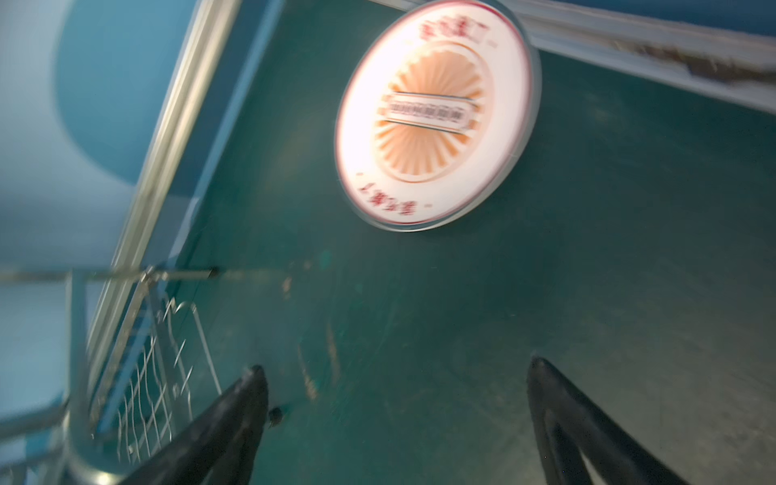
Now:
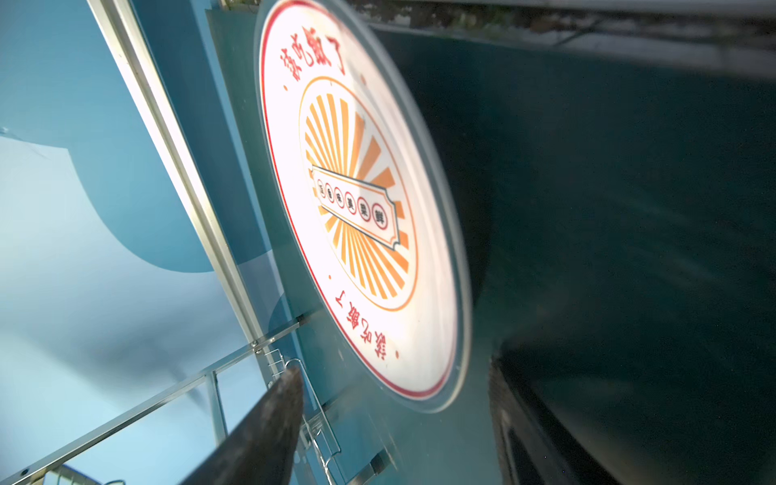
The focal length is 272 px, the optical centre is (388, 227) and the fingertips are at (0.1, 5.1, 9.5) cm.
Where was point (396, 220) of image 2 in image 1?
[473, 114]
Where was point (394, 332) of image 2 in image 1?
[429, 194]
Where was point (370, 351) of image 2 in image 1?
[393, 214]
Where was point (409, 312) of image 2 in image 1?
[455, 172]
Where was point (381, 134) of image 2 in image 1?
[488, 71]
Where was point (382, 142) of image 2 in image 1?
[486, 75]
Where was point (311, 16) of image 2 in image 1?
[476, 11]
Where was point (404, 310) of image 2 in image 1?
[450, 173]
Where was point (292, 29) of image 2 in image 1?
[448, 14]
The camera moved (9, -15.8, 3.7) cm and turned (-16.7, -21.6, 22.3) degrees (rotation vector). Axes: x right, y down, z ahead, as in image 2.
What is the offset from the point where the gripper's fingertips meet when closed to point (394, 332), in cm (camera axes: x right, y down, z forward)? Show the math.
In image 1: (429, 194)
Lens distortion: small
With the camera's turn undone = (429, 194) rotated by (16.7, 21.6, -22.3) degrees = (516, 58)
Shift in y = 58 - 332 = -274 px
Pixels from centre = 58 - 227 = -169 px
Depth = (focal length × move down - pixels from centre × move ahead) / shift = (272 × (-15.8) - (-169) × 3.7) / (-274) = (-4297.6 - (-625.3)) / (-274) = -3672.3 / (-274) = 13.4 cm
Right of the camera ≈ 0.3 cm
Down from the camera ≈ 4.9 cm
Offset = (right, down, depth) - fingertips = (0.3, 4.9, 13.4) - (0.1, 5.1, 9.5) = (0.2, -0.2, 3.9) cm
Between the fingers? no
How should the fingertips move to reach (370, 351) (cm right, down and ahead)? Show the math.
In image 1: (393, 214)
Lens distortion: small
With the camera's turn undone = (393, 214) rotated by (16.7, 21.6, -22.3) degrees = (480, 105)
Shift in y = 105 - 351 = -246 px
Pixels from centre = 105 - 227 = -122 px
Depth = (focal length × move down - pixels from centre × move ahead) / shift = (272 × (-15.8) - (-122) × 3.7) / (-246) = (-4297.6 - (-451.4)) / (-246) = -3846.2 / (-246) = 15.6 cm
Right of the camera ≈ -1.1 cm
Down from the camera ≈ 6.7 cm
Offset = (right, down, depth) - fingertips = (-1.1, 6.7, 15.6) - (0.1, 5.1, 9.5) = (-1.2, 1.6, 6.1) cm
Between the fingers? no
